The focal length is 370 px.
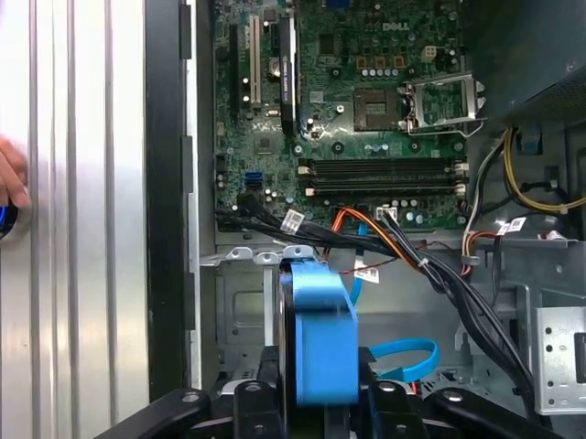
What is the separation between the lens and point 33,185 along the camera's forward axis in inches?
14.76

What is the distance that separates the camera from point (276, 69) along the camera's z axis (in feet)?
1.141

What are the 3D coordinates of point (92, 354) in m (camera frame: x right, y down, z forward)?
(-0.203, 0.134, 0.369)

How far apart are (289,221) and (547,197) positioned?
0.270 meters

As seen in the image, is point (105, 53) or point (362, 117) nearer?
point (362, 117)

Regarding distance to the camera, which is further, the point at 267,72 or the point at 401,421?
the point at 267,72

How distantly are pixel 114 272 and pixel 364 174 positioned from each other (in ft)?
0.887

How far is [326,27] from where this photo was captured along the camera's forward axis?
1.179 feet

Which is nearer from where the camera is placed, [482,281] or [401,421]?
[401,421]

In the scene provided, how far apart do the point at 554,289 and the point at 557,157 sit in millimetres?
193

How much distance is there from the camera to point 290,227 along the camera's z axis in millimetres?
285

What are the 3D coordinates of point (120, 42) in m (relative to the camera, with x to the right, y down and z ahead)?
(-0.180, -0.192, 0.380)

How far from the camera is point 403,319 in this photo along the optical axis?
0.368m

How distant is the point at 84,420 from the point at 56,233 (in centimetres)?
19.4

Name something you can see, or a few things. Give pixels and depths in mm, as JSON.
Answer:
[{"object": "disk", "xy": [320, 343], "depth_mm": 113}]

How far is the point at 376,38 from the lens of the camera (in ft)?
1.157

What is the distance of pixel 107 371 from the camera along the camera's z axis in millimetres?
367

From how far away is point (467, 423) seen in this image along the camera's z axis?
10.1 cm
